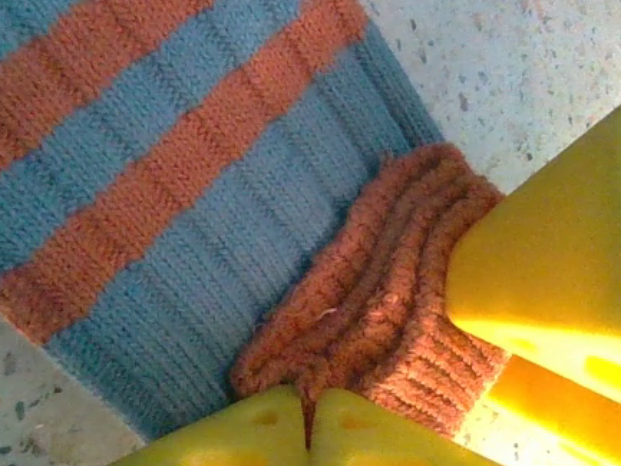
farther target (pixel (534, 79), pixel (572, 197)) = Pixel (534, 79)
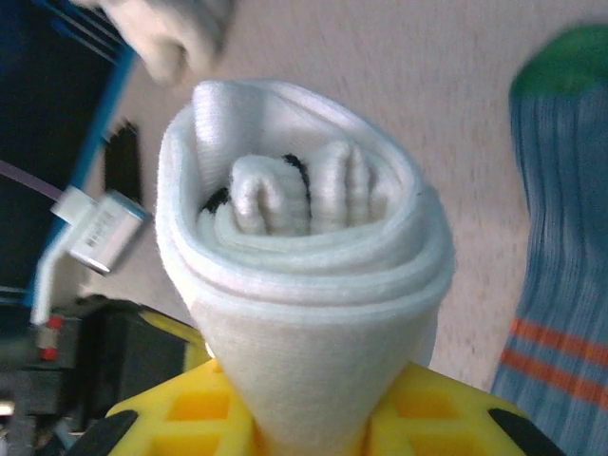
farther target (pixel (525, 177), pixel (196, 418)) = Pixel (525, 177)
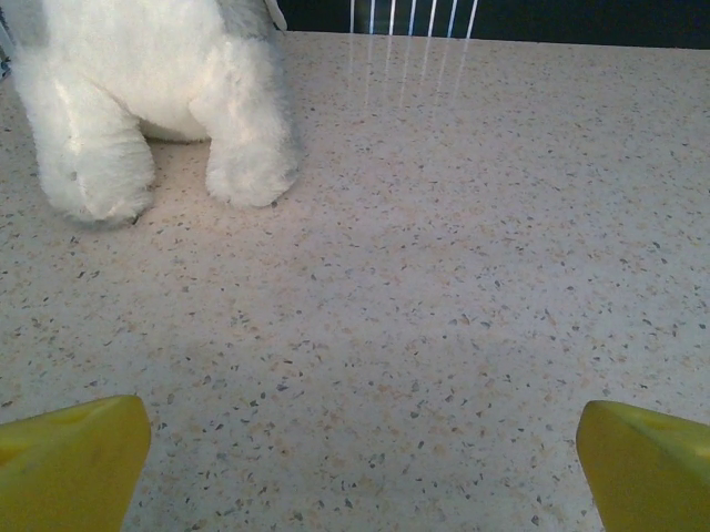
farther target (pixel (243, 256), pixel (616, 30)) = Pixel (616, 30)
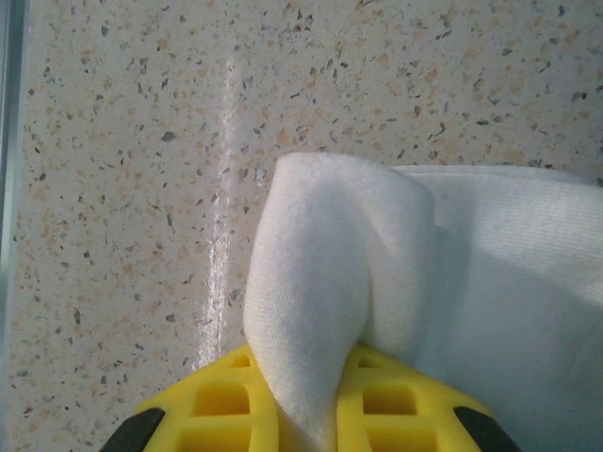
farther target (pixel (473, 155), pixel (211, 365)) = Pixel (473, 155)
